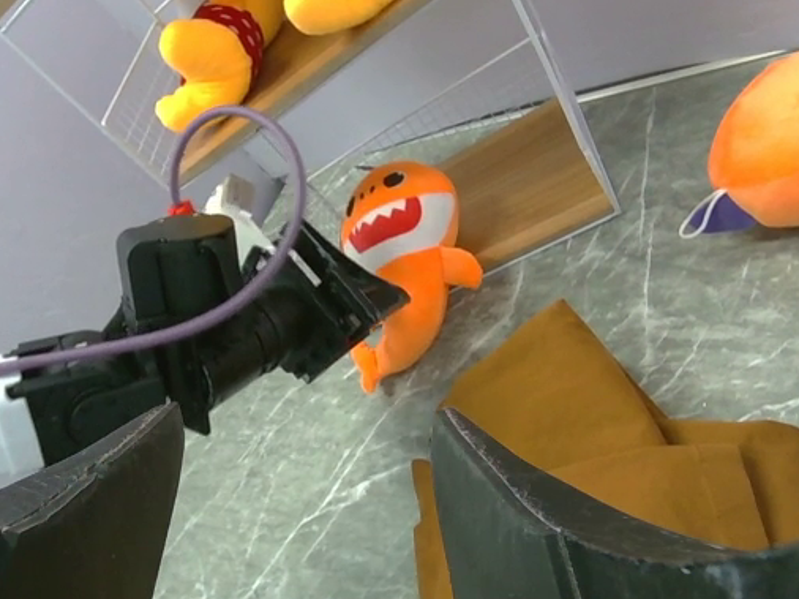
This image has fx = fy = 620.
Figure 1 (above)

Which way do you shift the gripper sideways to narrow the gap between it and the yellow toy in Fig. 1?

left

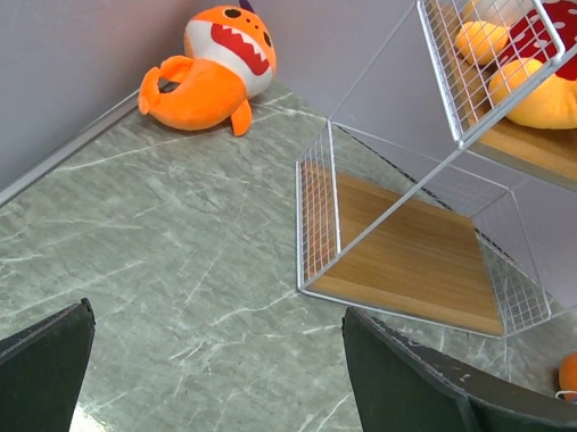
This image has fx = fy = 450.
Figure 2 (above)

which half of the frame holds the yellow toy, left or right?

right

